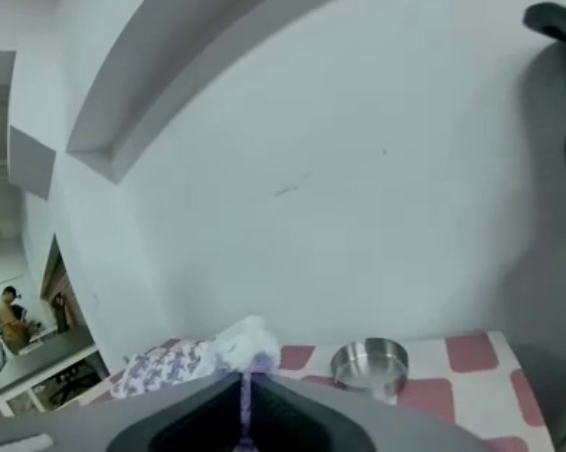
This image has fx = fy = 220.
- nearer the camera, the spot at pixel <154, 262> or the spot at pixel <62, 334>: The spot at pixel <154, 262>.
- distance camera to the spot at pixel <91, 277>: 0.489 m.
- depth to the spot at pixel <412, 92>: 0.285 m.
- closest between the spot at pixel <147, 267> and the spot at pixel <378, 344>: The spot at pixel <378, 344>.
- camera depth of the spot at pixel <291, 169>: 0.380 m.
- distance the spot at pixel <291, 169> to the spot at pixel <147, 267>: 0.576 m.
- 3D distance between the spot at pixel <91, 277> and the spot at pixel <378, 344>: 0.751 m.
